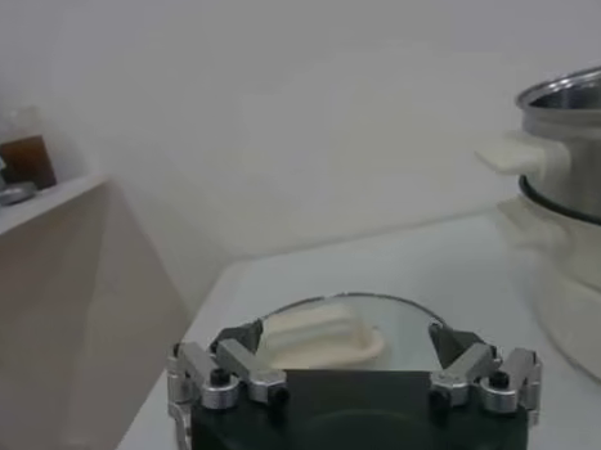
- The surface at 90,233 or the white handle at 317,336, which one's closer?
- The white handle at 317,336 is in front.
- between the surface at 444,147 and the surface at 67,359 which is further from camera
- That's the surface at 67,359.
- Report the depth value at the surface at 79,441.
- About 38.9 inches from the camera.
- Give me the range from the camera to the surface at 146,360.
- Somewhere near 34.6 inches.
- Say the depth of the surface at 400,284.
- About 21.3 inches.
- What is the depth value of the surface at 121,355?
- About 34.6 inches.
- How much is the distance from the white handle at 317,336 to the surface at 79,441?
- Just about 34.8 inches.
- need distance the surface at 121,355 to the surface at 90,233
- That's roughly 10.5 inches.
